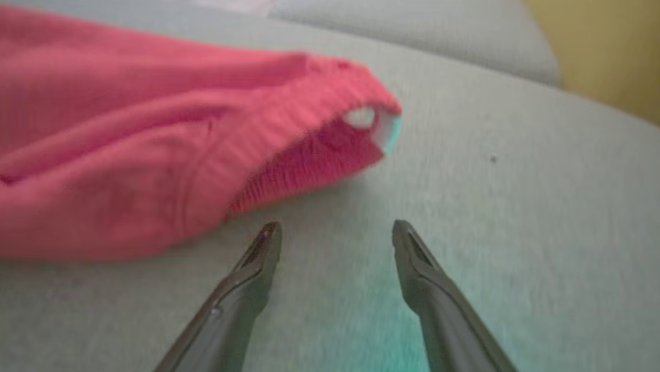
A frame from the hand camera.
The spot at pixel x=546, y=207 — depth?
163mm.
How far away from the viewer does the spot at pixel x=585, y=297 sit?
127mm.
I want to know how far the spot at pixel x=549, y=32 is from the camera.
643mm.
